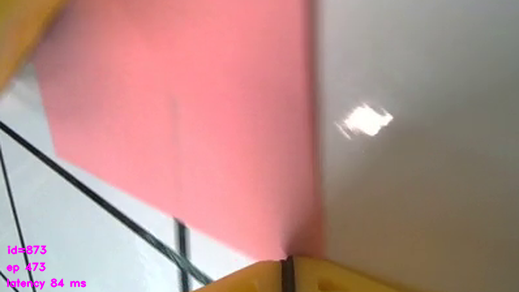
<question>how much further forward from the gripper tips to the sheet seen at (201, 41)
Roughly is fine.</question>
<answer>17 mm</answer>
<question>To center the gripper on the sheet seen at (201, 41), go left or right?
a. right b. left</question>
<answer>b.</answer>
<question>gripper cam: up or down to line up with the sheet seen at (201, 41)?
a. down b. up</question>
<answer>b.</answer>
